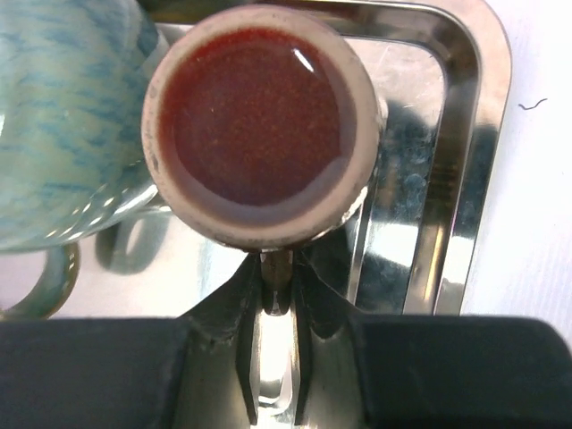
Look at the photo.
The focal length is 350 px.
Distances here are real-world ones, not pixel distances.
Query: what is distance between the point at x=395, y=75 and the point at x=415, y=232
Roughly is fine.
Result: around 7 cm
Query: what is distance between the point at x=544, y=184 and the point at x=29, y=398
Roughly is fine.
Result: around 17 cm
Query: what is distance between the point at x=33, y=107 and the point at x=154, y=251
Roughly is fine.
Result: around 10 cm
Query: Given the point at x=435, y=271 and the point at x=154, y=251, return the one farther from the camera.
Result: the point at x=154, y=251
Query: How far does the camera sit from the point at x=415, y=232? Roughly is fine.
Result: around 15 cm
